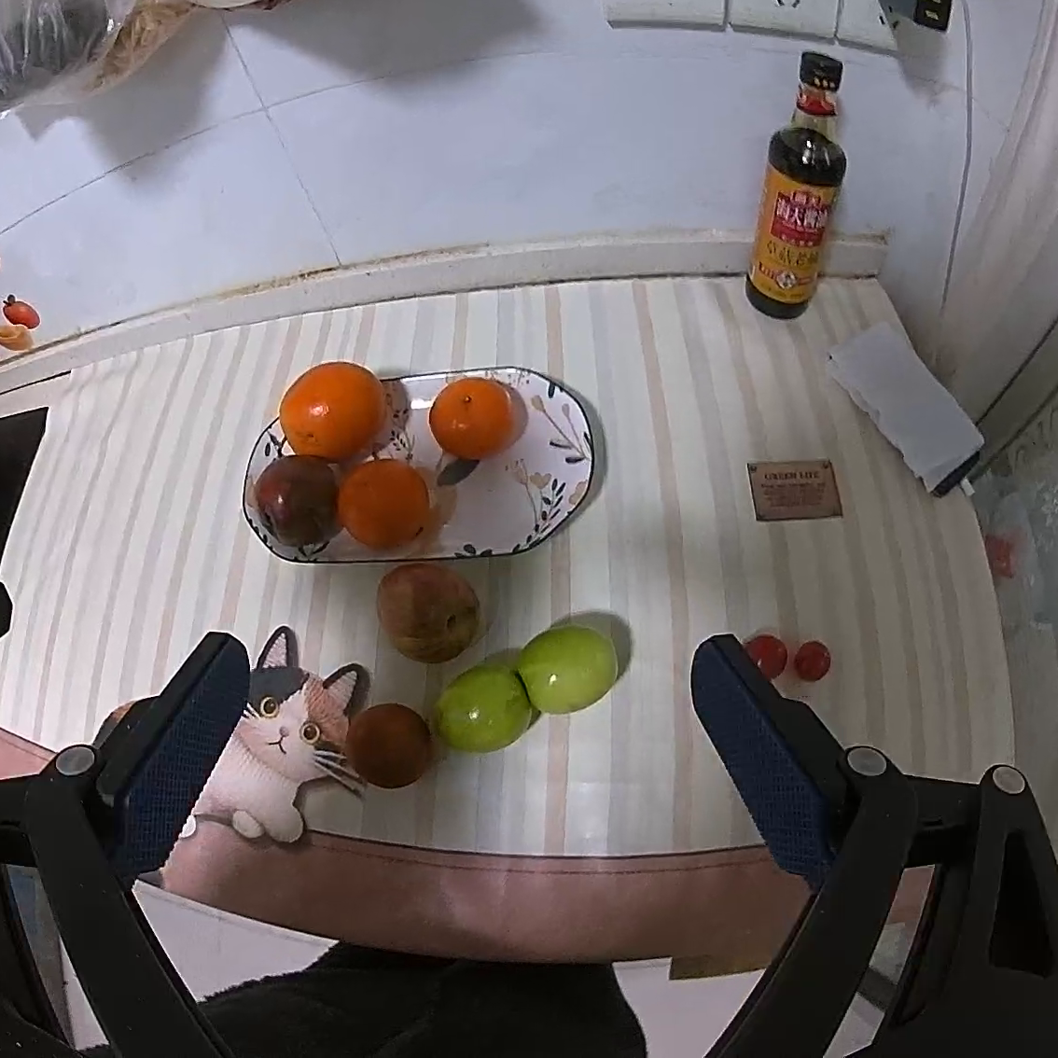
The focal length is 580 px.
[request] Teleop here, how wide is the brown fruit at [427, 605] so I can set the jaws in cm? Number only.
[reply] 6.4
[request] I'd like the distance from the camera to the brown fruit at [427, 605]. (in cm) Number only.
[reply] 33.8
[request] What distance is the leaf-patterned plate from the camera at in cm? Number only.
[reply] 41.7
